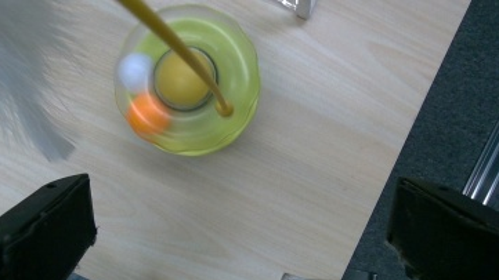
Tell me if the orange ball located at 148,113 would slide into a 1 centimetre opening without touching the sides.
no
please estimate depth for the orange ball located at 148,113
It's 0.173 metres away.
